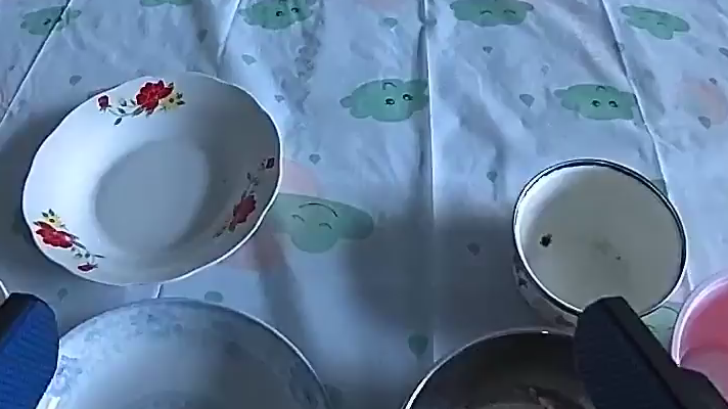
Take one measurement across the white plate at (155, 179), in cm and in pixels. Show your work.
Physical span ≈ 17.9 cm
Edges: (33, 234), (275, 124)
Span in the image = √((275 - 33)² + (234 - 124)²) = 266 px
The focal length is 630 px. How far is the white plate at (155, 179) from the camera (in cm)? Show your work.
Depth = focal length · physical span / span in the image = 630 · 17.9 / 266 = 42.4 cm
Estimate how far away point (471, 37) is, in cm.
51.8
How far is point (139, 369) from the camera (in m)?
0.329
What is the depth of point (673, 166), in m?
0.406
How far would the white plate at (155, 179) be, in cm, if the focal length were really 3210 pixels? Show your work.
Depth = focal length · physical span / span in the image = 3210 · 17.9 / 266 = 216.0 cm
